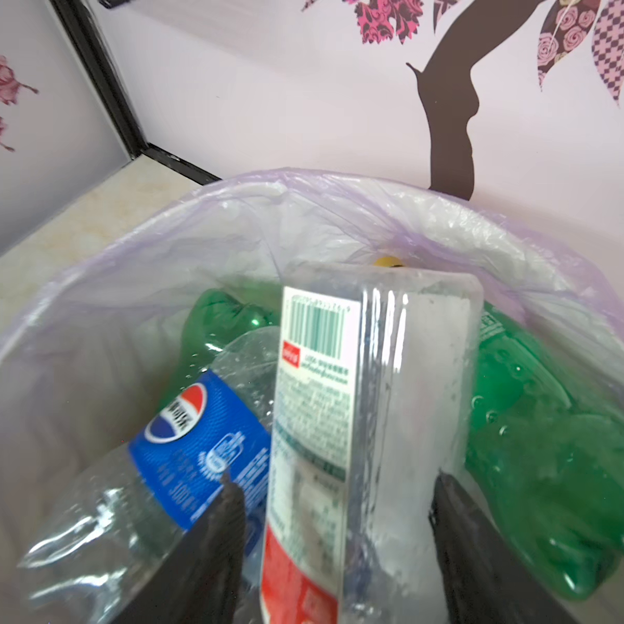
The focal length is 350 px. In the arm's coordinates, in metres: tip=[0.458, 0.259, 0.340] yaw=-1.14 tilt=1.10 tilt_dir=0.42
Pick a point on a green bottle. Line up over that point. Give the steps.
Green bottle: pixel (576, 529)
Where the gripper would land: (341, 505)
Error right in the picture ≈ 0.079 m
Error up in the picture ≈ -0.003 m
Picture right, in the arm's axes = (cos(yaw), sin(yaw)) = (cos(-1.14), sin(-1.14)) = (0.418, -0.909)
Picture up, in the arm's axes = (-sin(yaw), cos(yaw)) = (0.909, 0.418)
Move = error right × picture right + error up × picture up = 0.079 × (0.418, -0.909) + (-0.003) × (0.909, 0.418) = (0.030, -0.073) m
Goal = tip + move = (0.458, 0.259) + (0.030, -0.073) = (0.488, 0.186) m
Length of the move = √(0.030² + (-0.073)²) = 0.079 m
Lined up before the move (within 0.02 m)? 0.079 ≥ 0.02, so no
